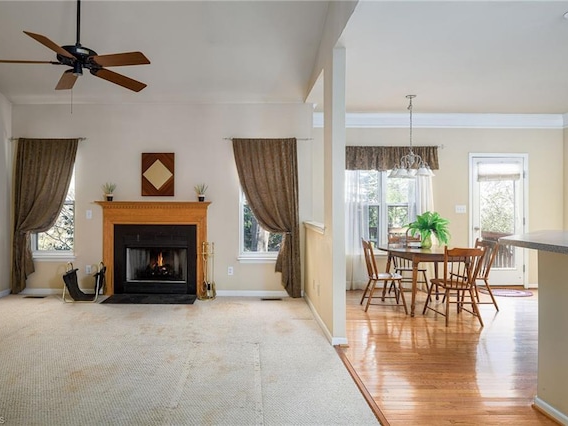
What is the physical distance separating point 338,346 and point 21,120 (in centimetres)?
527

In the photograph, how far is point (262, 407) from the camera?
93.2 inches

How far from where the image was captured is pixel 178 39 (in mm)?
4267

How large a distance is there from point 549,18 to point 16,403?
4952 millimetres

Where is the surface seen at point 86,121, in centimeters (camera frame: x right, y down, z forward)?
(-280, -130, 534)

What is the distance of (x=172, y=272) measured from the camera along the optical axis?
5.43 meters

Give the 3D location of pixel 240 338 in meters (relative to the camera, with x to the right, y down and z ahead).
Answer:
(-0.42, 1.20, 3.62)

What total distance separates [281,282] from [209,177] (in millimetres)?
1799

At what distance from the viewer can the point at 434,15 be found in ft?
10.5

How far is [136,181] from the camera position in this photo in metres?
5.33

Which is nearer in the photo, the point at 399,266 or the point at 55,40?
the point at 55,40

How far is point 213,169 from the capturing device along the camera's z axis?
533cm

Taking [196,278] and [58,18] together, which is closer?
[58,18]

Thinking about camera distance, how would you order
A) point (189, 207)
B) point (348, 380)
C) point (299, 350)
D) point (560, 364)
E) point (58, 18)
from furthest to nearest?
point (189, 207)
point (58, 18)
point (299, 350)
point (348, 380)
point (560, 364)

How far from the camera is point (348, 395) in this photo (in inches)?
99.4

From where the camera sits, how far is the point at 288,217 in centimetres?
525

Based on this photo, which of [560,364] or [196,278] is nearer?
[560,364]

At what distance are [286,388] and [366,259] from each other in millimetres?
2384

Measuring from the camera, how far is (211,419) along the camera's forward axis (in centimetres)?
222

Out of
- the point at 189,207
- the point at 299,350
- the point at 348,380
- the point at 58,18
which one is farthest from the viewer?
the point at 189,207

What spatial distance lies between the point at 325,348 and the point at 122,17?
3940 millimetres

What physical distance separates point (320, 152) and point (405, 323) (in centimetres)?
284

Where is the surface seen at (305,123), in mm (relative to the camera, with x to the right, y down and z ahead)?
(303, -1264, 5341)
